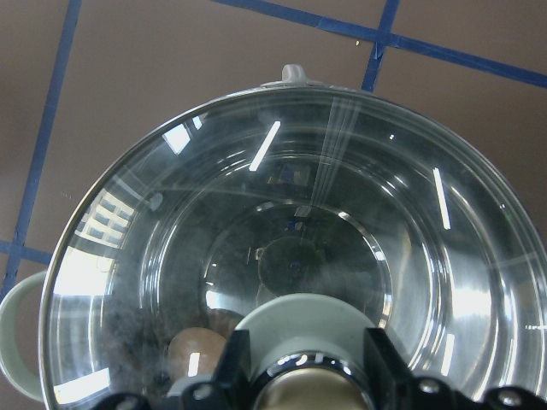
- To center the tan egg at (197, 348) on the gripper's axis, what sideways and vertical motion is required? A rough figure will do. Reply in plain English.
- You'd move 62 mm to the left and 40 mm down.
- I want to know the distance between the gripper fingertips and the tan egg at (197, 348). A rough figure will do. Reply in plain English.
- Approximately 113 mm.
